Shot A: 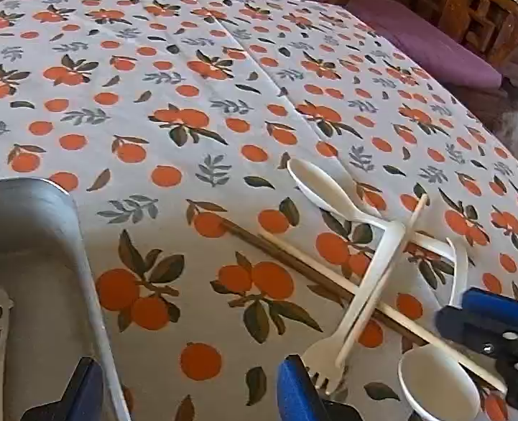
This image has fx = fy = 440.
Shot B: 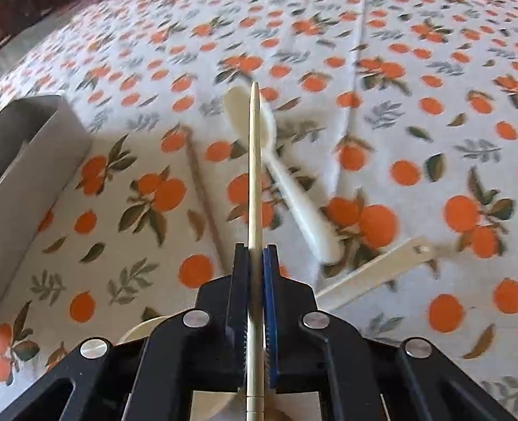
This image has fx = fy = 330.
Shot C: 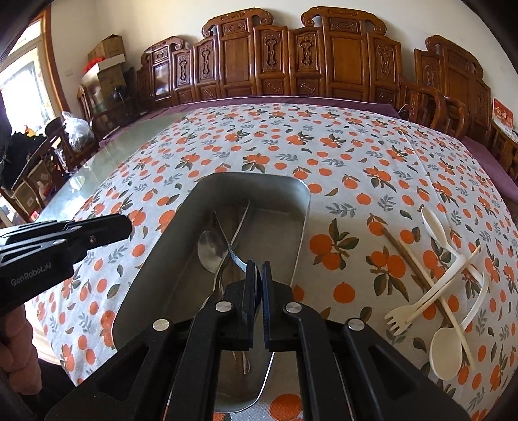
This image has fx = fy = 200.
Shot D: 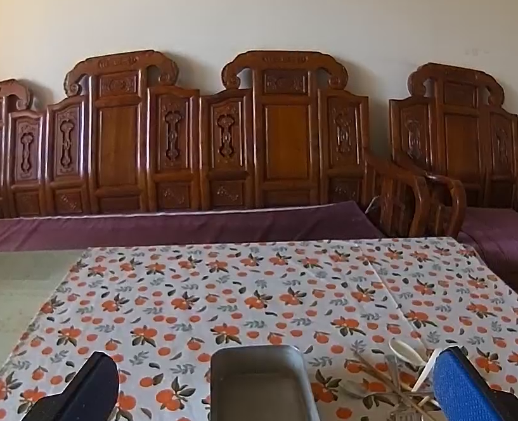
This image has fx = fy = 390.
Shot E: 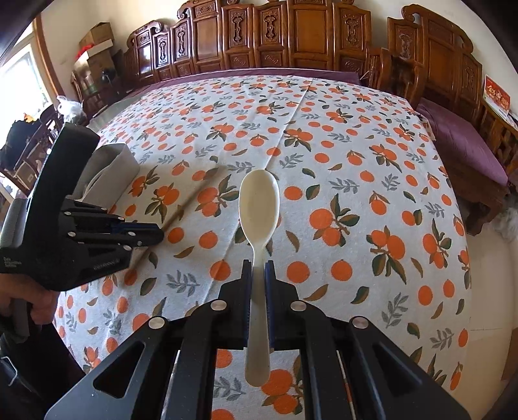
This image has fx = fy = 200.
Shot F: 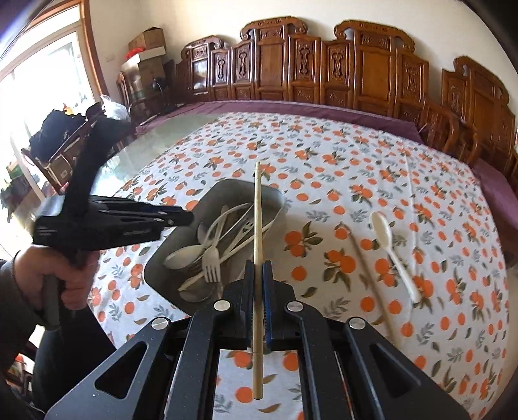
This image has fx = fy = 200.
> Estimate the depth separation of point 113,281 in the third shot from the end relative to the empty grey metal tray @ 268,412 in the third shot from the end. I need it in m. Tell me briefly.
Just about 0.331 m.
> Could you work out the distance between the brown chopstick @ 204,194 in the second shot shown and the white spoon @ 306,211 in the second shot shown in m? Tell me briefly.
Just about 0.069 m.
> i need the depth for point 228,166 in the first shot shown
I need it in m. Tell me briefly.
Maybe 0.318 m.
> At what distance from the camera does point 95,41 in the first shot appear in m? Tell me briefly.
Roughly 0.423 m.
